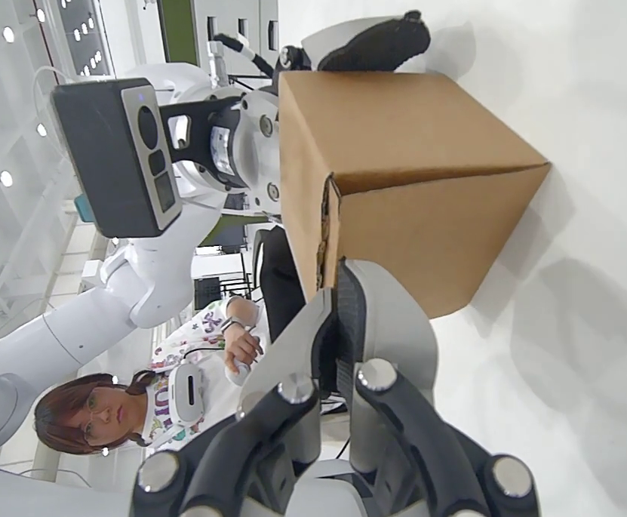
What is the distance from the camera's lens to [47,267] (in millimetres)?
5676

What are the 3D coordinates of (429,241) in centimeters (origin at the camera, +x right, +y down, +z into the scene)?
(4.2, -0.7, 12.9)

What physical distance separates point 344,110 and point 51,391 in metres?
1.04

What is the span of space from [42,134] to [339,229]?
775.9 centimetres

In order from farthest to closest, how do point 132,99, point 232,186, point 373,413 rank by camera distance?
point 232,186 → point 132,99 → point 373,413

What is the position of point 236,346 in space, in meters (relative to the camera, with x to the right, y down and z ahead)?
(-0.196, 0.215, 0.908)

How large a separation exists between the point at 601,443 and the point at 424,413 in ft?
0.28

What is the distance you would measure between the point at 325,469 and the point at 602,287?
21.81 inches

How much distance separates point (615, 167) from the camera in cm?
9.3

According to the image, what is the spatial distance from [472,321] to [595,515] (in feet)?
0.30

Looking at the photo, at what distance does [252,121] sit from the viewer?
0.719 feet

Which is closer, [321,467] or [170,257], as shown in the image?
[170,257]

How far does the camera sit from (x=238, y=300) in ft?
3.28

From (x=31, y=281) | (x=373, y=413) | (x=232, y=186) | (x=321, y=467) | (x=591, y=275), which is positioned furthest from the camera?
(x=31, y=281)

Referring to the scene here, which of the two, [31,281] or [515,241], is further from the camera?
[31,281]

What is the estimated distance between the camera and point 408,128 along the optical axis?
126mm

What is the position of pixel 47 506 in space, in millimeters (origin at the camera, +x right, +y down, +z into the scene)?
(-280, 256, 361)

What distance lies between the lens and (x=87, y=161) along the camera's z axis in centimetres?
16.2

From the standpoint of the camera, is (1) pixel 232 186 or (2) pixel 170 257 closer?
(1) pixel 232 186

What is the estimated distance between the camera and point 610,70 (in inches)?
3.58

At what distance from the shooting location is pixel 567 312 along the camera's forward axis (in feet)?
0.38

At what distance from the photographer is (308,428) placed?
0.262 ft

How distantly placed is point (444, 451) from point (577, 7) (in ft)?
0.42
